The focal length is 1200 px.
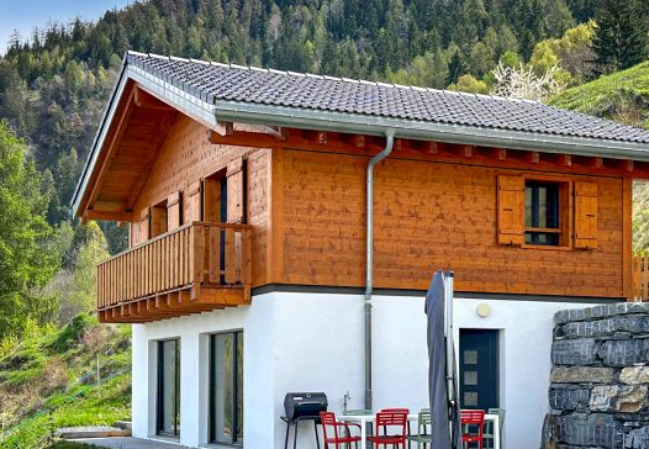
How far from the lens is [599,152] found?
1851cm

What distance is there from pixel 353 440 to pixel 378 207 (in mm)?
3737

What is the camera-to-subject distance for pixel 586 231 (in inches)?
759

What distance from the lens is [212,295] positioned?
57.7 ft

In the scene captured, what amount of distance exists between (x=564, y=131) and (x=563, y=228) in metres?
1.81

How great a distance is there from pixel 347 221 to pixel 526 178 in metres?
3.27

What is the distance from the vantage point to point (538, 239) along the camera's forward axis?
19.5 m

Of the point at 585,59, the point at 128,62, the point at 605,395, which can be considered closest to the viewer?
the point at 605,395

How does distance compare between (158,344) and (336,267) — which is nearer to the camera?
(336,267)

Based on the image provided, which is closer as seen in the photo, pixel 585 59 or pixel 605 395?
pixel 605 395

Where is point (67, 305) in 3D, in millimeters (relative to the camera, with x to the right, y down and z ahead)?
(-14440, 4536, 67089)

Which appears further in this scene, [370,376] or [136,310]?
[136,310]

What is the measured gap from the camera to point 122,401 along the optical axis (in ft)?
97.0

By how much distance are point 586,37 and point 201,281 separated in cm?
5698

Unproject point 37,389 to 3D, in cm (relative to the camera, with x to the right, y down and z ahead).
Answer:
(-875, 502, 3641)

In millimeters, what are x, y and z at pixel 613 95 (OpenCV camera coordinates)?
(10888, -4851, 45064)

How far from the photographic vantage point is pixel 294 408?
1663 centimetres

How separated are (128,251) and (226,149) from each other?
3.44 meters

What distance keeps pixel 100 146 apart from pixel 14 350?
22.5 m

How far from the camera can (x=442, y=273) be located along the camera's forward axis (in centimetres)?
1453

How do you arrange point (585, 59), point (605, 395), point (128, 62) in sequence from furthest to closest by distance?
point (585, 59)
point (128, 62)
point (605, 395)

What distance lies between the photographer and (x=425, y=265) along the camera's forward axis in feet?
59.6

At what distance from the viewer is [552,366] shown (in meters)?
18.8
